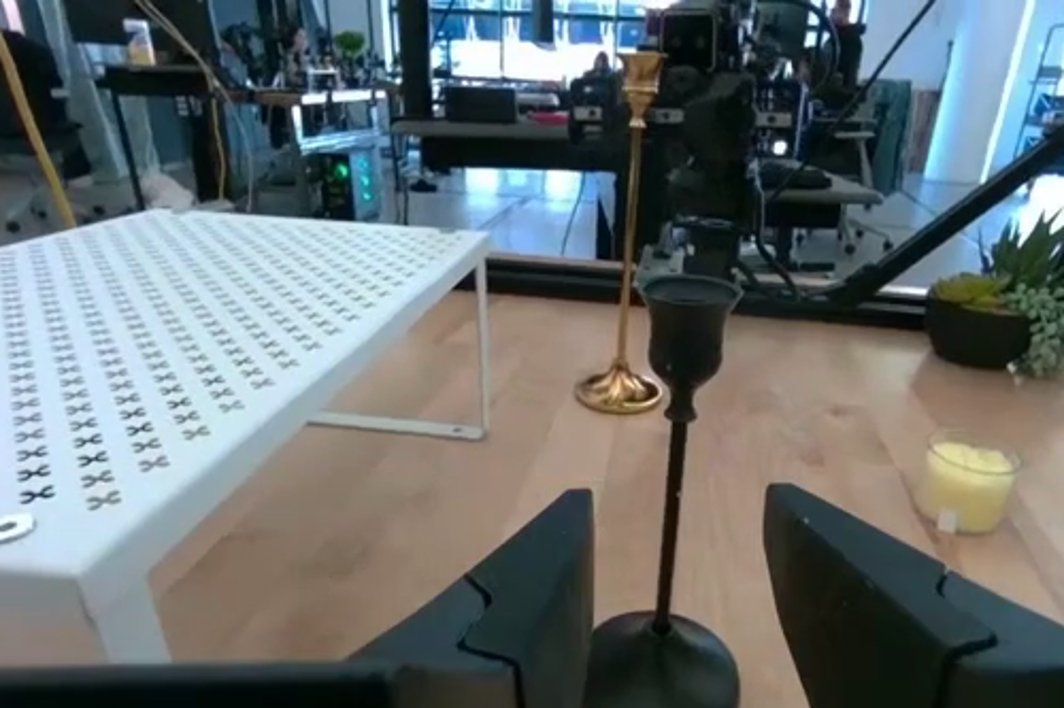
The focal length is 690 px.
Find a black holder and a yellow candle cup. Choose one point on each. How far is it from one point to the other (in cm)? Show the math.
Black holder: at (662, 687), depth ≈ 26.8 cm
Yellow candle cup: at (967, 485), depth ≈ 38.1 cm
Offset across the image ≈ 18.9 cm
Depth offset = 38.1 - 26.8 = 11.3 cm
Straight-line distance = √(offset across the image² + depth offset²) = √(18.9² + 11.3²) = 22.0 cm
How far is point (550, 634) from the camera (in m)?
0.07
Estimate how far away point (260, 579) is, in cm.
32.9
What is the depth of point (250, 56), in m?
3.27
